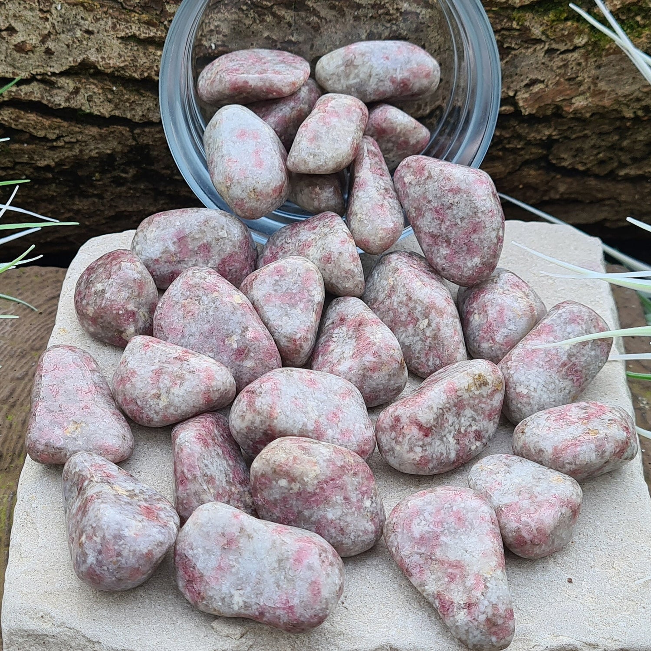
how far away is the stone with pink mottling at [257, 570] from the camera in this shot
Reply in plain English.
It's roughly 22.1 cm from the lens.

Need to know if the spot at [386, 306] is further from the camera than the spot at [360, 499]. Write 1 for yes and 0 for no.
1

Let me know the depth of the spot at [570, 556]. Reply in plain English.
That's 24.2 cm.

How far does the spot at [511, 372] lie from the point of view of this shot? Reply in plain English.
It's about 26.5 cm away.

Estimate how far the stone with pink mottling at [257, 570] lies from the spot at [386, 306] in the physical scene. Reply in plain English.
Around 8.2 cm, point to point.

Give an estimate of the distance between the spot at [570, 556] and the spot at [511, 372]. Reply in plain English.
Just about 4.3 cm.

